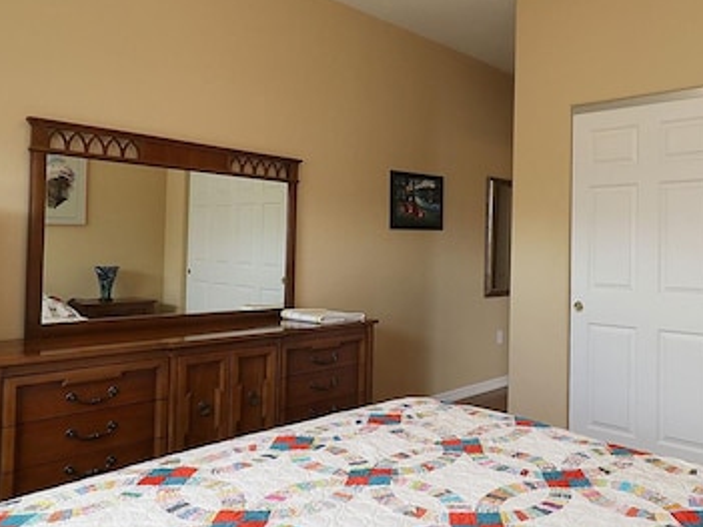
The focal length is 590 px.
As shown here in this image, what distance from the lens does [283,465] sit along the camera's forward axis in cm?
155

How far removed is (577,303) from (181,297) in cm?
217

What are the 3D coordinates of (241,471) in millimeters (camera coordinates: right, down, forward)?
(-255, 509, 1518)

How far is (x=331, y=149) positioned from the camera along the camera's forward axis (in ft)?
12.8

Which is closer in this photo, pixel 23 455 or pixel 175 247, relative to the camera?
pixel 23 455

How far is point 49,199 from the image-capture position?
2.87 m

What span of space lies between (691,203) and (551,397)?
4.53 feet

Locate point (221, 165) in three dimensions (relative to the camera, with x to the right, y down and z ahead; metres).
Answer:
(-0.68, -0.54, 3.39)

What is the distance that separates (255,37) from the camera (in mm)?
3512

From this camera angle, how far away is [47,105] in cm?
287

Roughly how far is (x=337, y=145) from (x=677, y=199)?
2138 millimetres

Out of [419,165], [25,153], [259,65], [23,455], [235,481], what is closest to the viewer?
[235,481]

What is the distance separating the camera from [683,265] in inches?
110

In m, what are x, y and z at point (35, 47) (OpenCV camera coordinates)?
(-1.34, -0.94, 2.83)

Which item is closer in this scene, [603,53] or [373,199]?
[603,53]

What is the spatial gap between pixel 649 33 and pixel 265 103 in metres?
2.21

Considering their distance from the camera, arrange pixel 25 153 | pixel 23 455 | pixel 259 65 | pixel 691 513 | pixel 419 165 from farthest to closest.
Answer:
pixel 419 165, pixel 259 65, pixel 25 153, pixel 23 455, pixel 691 513

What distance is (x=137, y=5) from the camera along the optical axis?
310 centimetres

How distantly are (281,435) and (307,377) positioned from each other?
141cm

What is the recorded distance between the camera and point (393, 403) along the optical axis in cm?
215

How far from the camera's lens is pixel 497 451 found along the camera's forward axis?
1.60 meters

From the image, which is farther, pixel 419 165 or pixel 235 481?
pixel 419 165

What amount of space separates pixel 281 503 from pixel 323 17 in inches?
128
